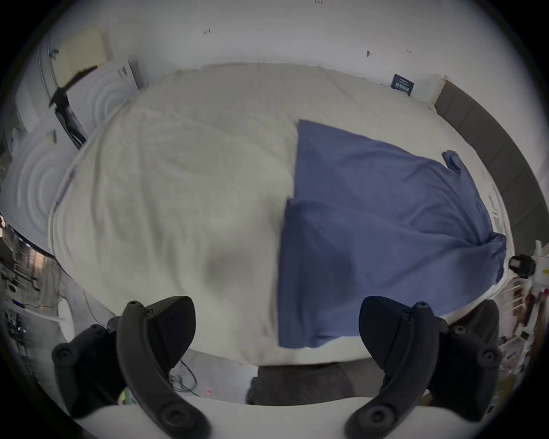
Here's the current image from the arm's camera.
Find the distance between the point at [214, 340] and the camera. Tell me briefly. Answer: The point at [214, 340] lies at roughly 15.9 cm from the camera.
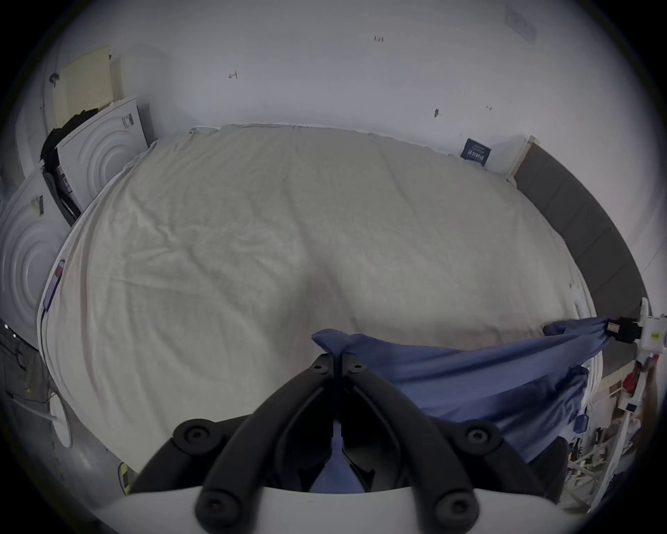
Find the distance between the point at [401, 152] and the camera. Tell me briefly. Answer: The point at [401, 152] lies at roughly 60.6 cm from the camera.
